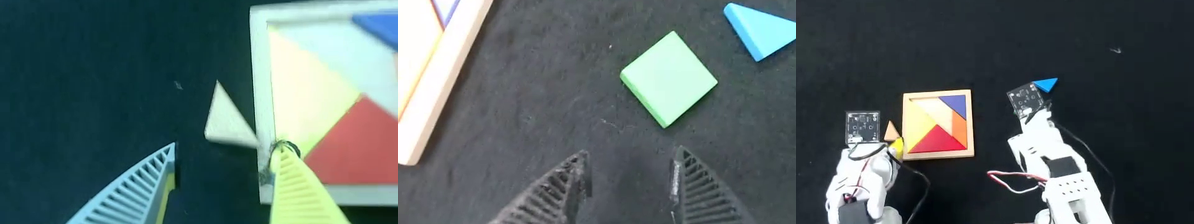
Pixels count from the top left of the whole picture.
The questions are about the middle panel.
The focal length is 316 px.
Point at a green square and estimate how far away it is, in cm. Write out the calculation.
Pixel: (669, 78)
Edge pixels: (640, 102), (695, 54)
Span in pixels = sqrt((695 - 640)^2 + (102 - 54)^2) = 73 px
Physical span ≈ 3.7 cm
Depth = focal length * physical span / span in pixels = 316 * 3.7 / 73 = 16.0 cm
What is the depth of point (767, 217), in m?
0.160
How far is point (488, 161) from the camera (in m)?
0.149
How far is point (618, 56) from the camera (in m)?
0.164
